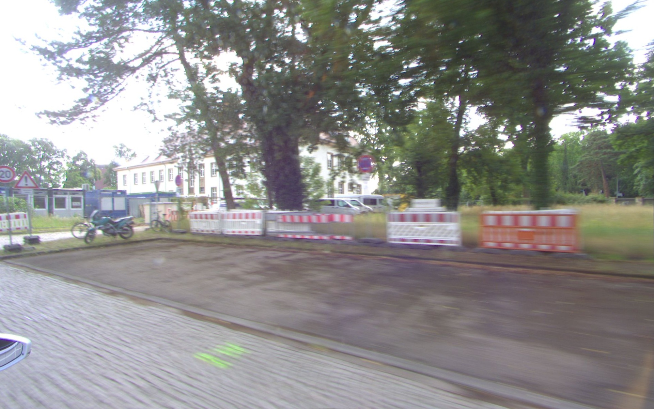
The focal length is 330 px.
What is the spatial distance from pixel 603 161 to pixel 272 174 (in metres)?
85.2

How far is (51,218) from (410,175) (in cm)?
2697

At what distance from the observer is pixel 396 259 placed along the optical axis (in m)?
9.00

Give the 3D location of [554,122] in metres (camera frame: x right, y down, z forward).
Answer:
(6.12, -2.28, 9.03)

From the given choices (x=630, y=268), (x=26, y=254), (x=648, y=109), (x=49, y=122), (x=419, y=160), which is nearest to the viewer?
(x=630, y=268)

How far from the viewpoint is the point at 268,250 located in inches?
439

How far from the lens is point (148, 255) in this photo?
35.1 ft

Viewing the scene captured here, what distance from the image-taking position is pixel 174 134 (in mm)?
22922

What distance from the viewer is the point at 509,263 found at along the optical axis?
7.78 metres

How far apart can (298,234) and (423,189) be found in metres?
18.9

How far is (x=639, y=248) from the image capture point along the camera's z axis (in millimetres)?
7824

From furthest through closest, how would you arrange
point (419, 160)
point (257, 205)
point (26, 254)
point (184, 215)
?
point (419, 160) → point (257, 205) → point (184, 215) → point (26, 254)

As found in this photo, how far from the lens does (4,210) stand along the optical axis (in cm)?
2309

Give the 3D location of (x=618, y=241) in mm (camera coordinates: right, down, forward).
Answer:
(8363, 855, 9604)

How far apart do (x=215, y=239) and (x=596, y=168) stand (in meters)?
90.6

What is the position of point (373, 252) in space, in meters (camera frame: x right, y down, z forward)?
(1.34, 1.17, 9.72)

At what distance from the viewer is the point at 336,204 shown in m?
29.9

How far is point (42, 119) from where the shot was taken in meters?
15.9

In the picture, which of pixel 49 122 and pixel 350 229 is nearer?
pixel 350 229

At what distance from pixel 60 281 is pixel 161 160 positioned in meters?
57.9

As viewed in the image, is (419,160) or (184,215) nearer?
(184,215)

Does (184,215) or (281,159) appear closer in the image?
(281,159)

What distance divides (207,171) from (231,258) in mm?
46986
